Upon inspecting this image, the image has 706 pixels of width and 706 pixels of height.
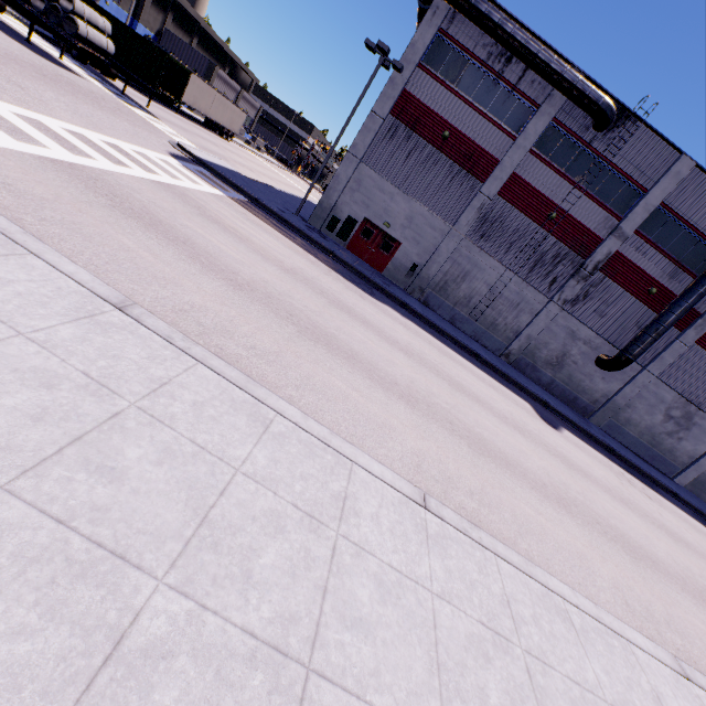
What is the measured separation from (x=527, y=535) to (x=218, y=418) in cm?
621

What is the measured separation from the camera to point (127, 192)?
30.0 feet

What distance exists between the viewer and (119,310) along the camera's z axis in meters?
4.65

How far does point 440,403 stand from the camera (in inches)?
398

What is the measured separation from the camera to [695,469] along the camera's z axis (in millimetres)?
25328

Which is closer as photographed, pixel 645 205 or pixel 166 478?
pixel 166 478

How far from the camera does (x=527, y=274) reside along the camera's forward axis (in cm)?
2281

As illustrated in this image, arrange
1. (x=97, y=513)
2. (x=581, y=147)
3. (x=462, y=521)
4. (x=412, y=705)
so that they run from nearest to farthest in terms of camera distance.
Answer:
(x=97, y=513), (x=412, y=705), (x=462, y=521), (x=581, y=147)

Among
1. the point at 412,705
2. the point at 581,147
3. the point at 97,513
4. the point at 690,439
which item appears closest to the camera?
the point at 97,513

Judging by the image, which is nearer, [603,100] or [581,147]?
[603,100]

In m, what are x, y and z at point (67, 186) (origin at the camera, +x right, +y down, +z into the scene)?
(-5.95, -3.47, 7.37)

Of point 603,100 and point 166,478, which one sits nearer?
point 166,478

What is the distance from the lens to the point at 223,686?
224cm

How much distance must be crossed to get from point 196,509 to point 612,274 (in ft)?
87.9

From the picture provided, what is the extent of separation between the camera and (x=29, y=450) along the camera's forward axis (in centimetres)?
268

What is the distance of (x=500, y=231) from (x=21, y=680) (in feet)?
82.0

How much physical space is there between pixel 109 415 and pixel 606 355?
27.8m

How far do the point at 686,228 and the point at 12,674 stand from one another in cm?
3022

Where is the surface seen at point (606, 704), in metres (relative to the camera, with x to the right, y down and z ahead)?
(2.89, 4.01, 4.03)

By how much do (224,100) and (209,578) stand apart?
47.7 m

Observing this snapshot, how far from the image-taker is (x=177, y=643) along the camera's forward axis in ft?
7.47

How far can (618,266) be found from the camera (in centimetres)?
2202

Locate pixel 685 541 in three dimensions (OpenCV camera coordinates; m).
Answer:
(13.09, 7.41, 13.90)
